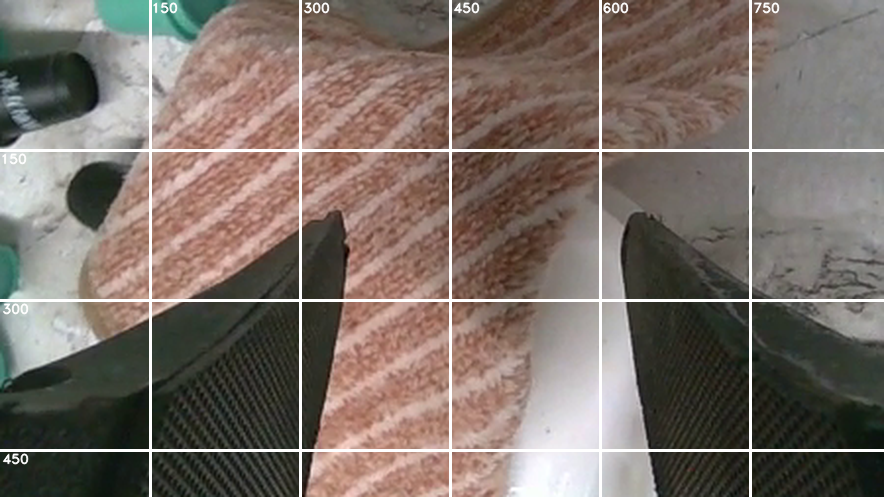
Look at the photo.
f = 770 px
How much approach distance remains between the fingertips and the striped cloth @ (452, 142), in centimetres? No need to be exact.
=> Only counting the approach direction, the striped cloth @ (452, 142) is forward of the fingertip plane by 4 cm.
